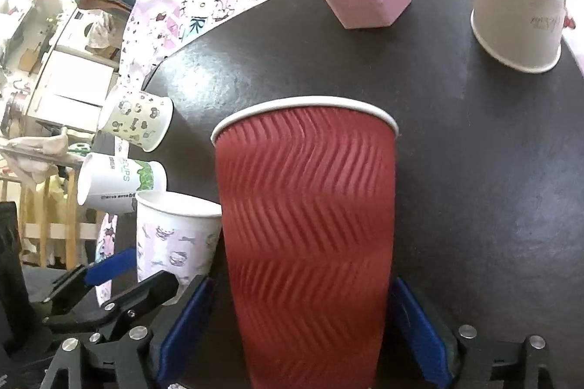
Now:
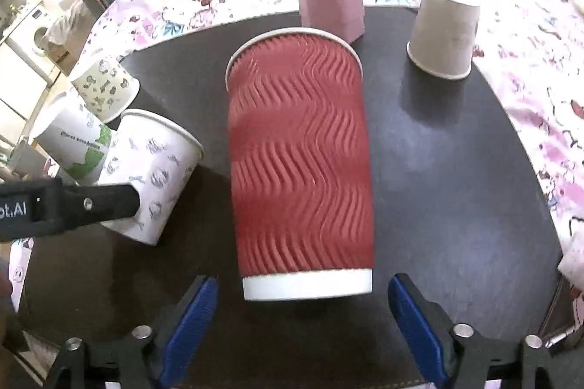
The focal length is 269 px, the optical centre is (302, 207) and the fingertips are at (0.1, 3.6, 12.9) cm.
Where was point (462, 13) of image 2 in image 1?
out of view
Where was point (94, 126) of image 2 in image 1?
[132, 177]
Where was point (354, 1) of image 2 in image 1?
out of view
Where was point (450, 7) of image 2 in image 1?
out of view
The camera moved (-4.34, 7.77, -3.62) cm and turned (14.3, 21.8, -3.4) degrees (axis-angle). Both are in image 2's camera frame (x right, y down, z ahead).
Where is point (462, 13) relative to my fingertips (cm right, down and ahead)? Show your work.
Same point in image 1: out of view, so can't triangulate
Estimated depth ≈ 14.4 cm
Right of the camera ≈ 13.0 cm
Down from the camera ≈ -15.7 cm
Offset = (right, down, depth) − fingertips = (13.0, -15.7, 14.4) − (0.1, 3.6, 12.9) = (12.9, -19.3, 1.5) cm
Between the fingers? no
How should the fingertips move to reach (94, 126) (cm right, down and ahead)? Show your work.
Same point in image 1: (132, 177)
Lens distortion: too large to triangulate
Estimated depth ≈ 18.1 cm
Right of the camera ≈ -18.8 cm
Down from the camera ≈ -7.3 cm
Offset = (right, down, depth) − fingertips = (-18.8, -7.3, 18.1) − (0.1, 3.6, 12.9) = (-18.9, -10.9, 5.2) cm
Between the fingers? no
